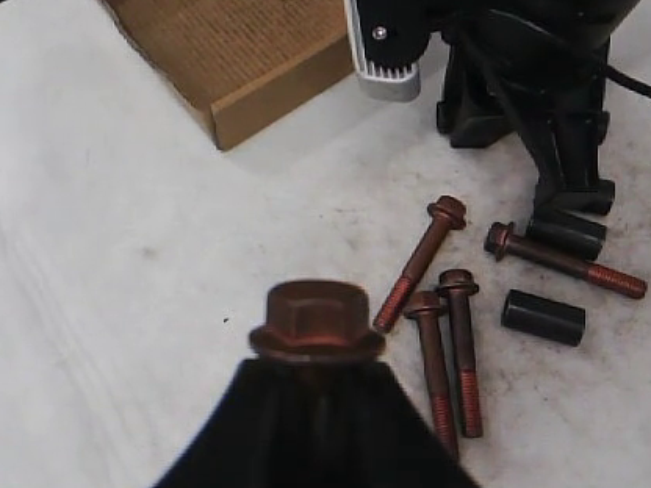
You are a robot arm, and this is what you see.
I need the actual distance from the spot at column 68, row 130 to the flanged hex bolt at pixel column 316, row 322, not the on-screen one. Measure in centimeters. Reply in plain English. Roughly 34.2 cm.
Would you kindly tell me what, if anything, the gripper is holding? The gripper is holding a reddish-brown bolt with a flanged hex head.
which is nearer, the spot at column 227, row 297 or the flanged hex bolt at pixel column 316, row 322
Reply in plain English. The flanged hex bolt at pixel column 316, row 322, I think.
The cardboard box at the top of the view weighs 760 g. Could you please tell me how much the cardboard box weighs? 760 g
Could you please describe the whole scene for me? A reddish-brown flanged bolt is held upright between dark gripper fingers at the bottom of the view, above a pale, slightly stained surface. Four similar bolts lie on the right near a short black cylinder and a black piece of equipment with a cable. Part of a brown cardboard box is at the top.
